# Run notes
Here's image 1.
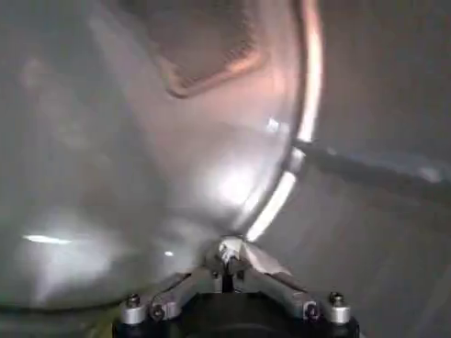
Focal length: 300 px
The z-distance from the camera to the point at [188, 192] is 0.459 metres.
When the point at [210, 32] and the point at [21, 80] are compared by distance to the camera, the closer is the point at [21, 80].
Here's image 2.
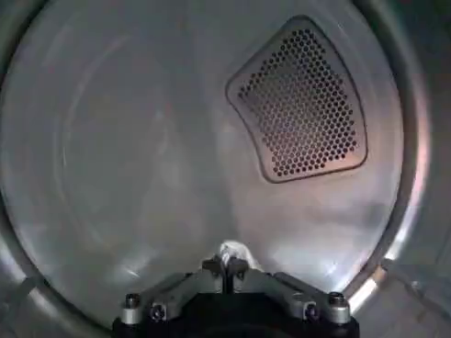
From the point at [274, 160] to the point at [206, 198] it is 0.119 metres.
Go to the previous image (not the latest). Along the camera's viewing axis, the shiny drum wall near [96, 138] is 0.388 metres out.
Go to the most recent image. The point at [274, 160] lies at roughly 0.461 metres from the camera.
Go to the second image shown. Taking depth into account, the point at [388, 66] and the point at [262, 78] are 0.173 metres apart.
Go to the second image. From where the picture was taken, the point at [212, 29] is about 0.426 metres away.
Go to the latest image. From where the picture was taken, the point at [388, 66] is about 0.436 metres away.
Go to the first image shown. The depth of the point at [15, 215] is 0.365 metres.
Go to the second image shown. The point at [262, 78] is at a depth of 0.441 metres.
